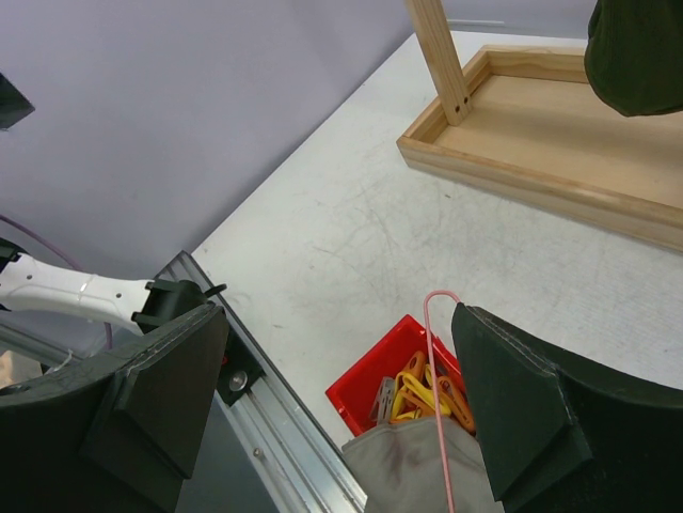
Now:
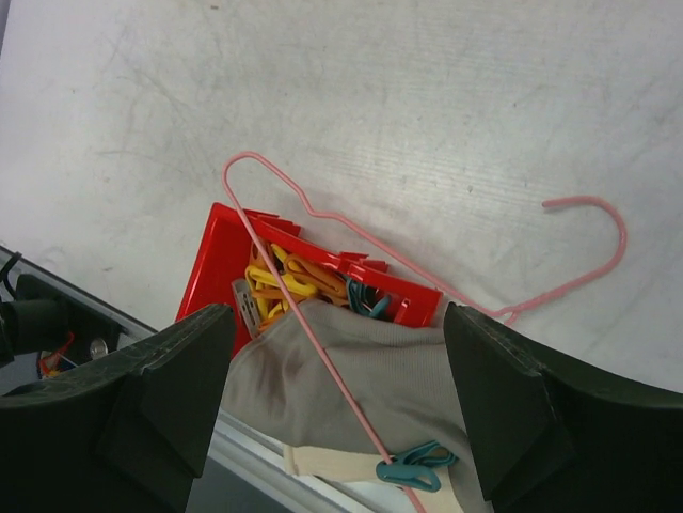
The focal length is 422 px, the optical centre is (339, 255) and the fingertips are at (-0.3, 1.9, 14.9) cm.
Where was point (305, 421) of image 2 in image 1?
[412, 503]
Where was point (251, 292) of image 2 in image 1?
[394, 391]
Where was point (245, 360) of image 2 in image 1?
[380, 435]
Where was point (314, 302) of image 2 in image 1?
[449, 420]
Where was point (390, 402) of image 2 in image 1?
out of view
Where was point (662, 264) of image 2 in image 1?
out of view
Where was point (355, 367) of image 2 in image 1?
[471, 481]
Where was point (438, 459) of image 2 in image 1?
out of view
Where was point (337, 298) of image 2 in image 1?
[463, 429]
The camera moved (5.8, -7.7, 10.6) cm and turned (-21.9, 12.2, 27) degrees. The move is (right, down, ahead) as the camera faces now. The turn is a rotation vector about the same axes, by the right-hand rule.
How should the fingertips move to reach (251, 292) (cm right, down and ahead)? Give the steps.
In image 1: (394, 391)
Lens distortion: small
With the camera's turn undone = (394, 391) rotated by (21.9, -12.2, -27) degrees = (322, 213)
Disparity in y = 213 - 292 = -79 px
Pixels from centre = 213 - 255 = -42 px
Depth = (focal length × move down - pixels from centre × move ahead) / disparity = (422 × (-7.7) - (-42) × 10.6) / (-79) = (-3249.4 - (-445.2)) / (-79) = -2804.2 / (-79) = 35.5 cm
Right of the camera = (x - centre x) × depth / focal length = (251 - 339) × 35.5 / 422 = -7.4 cm
Down from the camera = (y - centre y) × depth / focal length = (292 - 255) × 35.5 / 422 = 3.1 cm
Offset = (right, down, depth) - fingertips = (-7.4, 3.1, 35.5) - (-0.3, 1.9, 14.9) = (-7.1, 1.2, 20.6) cm
Would the fingertips close on that exact spot? no
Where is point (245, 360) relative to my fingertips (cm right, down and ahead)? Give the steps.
In image 1: (380, 435)
Lens distortion: small
With the camera's turn undone = (380, 435) rotated by (21.9, -12.2, -27) degrees = (327, 254)
Disparity in y = 254 - 360 = -106 px
Pixels from centre = 254 - 255 = -1 px
Depth = (focal length × move down - pixels from centre × move ahead) / disparity = (422 × (-7.7) - (-1) × 10.6) / (-106) = (-3249.4 - (-10.6)) / (-106) = -3238.8 / (-106) = 30.6 cm
Right of the camera = (x - centre x) × depth / focal length = (245 - 339) × 30.6 / 422 = -6.8 cm
Down from the camera = (y - centre y) × depth / focal length = (360 - 255) × 30.6 / 422 = 7.6 cm
Offset = (right, down, depth) - fingertips = (-6.8, 7.6, 30.6) - (-0.3, 1.9, 14.9) = (-6.5, 5.7, 15.7) cm
Would the fingertips close on that exact spot? no
